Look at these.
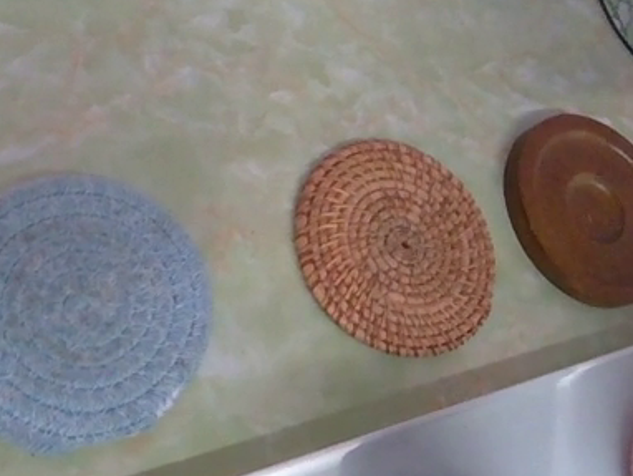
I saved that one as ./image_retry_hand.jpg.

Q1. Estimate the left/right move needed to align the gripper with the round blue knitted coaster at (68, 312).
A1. 63 mm to the left

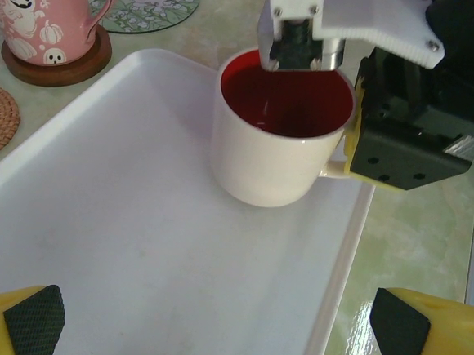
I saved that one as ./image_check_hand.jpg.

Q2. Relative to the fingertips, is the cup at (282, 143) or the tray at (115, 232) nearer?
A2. the cup

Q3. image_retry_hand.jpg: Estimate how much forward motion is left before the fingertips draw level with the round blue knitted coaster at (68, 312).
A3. 137 mm

